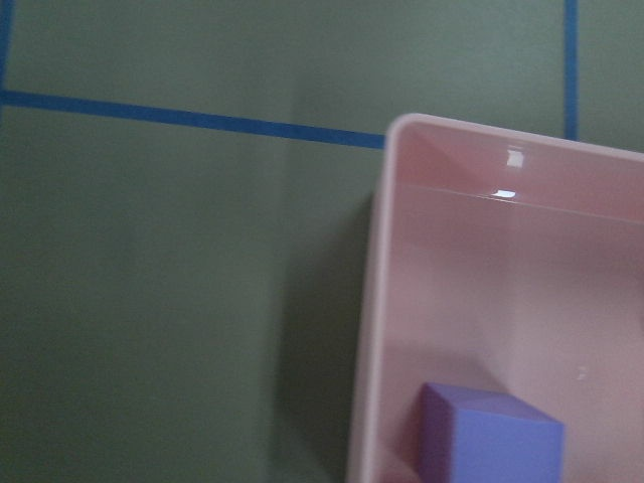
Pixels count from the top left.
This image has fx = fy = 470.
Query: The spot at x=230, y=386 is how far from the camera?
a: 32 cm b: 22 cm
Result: a
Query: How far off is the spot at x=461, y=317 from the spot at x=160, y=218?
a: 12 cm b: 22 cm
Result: b
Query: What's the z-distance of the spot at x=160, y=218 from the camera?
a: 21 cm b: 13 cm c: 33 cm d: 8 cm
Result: c
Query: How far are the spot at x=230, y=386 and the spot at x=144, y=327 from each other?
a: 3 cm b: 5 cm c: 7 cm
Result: c
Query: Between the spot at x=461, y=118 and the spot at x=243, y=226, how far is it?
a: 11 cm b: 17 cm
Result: b
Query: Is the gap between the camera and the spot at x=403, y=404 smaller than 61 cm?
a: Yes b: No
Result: a
